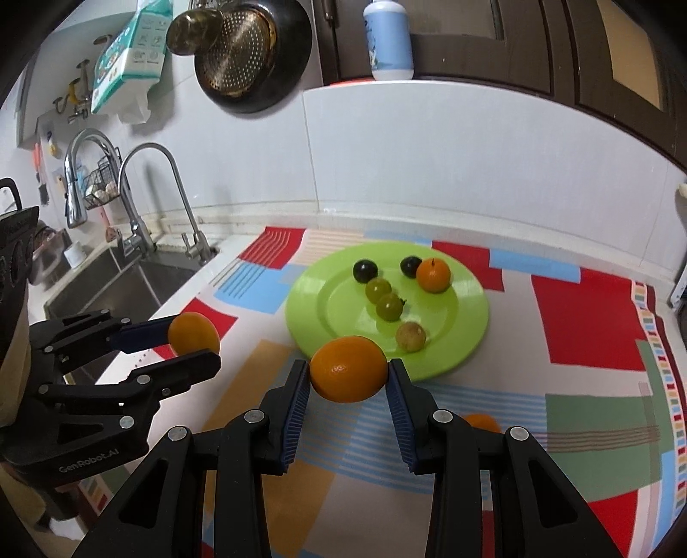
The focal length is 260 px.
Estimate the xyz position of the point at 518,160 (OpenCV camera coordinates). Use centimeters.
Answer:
(22.3, -17.5, 25.8)

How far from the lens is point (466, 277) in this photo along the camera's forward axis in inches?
11.48

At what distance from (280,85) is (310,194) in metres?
0.188

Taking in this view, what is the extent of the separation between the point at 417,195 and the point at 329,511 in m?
0.379

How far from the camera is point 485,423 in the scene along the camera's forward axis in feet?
0.482

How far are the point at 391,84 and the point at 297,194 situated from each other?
0.236m

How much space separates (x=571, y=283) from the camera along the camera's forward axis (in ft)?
0.914

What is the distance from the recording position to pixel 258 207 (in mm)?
461

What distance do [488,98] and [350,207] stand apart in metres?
0.267

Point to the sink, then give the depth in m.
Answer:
[129,283], 0.455 m

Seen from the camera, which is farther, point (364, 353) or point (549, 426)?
point (549, 426)

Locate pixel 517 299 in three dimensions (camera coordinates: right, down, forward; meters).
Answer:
(0.210, 0.006, 0.279)

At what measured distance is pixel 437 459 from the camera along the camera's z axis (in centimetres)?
6.0

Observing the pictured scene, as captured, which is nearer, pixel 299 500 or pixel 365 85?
pixel 299 500

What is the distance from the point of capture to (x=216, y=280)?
348mm

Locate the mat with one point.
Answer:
[588, 326]

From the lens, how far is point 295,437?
0.254ft

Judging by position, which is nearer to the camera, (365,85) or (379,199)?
(365,85)

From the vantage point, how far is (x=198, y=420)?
19.8cm
